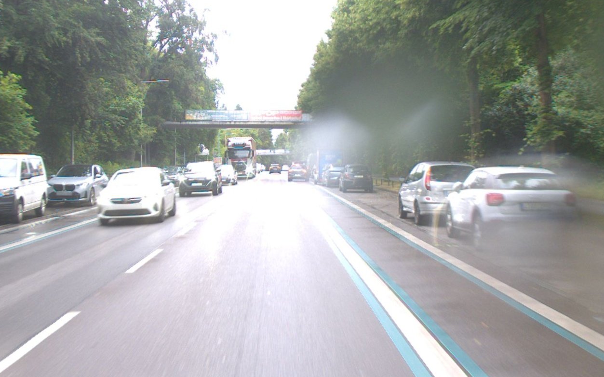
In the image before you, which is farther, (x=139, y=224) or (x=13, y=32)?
(x=13, y=32)

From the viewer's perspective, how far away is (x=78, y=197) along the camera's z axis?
3126 cm

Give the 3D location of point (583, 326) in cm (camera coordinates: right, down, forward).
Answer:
(275, 128, 765)

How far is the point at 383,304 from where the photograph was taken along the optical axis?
28.6ft

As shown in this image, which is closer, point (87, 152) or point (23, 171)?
point (23, 171)

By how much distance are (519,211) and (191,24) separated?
57.9 m

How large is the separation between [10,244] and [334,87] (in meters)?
38.0

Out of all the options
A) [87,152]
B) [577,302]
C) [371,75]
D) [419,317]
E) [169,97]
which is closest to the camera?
[419,317]

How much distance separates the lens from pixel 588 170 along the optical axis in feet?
108

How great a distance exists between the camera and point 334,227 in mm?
19165

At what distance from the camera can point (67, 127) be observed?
39903 millimetres

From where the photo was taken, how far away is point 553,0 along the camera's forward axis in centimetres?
1963

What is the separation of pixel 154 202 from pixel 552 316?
47.8ft

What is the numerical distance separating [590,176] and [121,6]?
23.4 metres

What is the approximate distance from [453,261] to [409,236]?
4.35 metres

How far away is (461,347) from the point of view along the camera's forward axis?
22.3 ft

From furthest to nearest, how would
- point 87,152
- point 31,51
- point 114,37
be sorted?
point 87,152
point 114,37
point 31,51

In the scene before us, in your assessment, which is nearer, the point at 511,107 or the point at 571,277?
the point at 571,277

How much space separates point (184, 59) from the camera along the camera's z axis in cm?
7095

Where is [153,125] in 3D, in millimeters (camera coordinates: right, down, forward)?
(-13276, -5354, 69439)

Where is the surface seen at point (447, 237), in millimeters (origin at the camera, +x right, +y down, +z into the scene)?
(3158, 1015, 17015)

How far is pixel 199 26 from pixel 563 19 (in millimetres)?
53997

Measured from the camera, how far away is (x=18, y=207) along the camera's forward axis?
73.8 feet
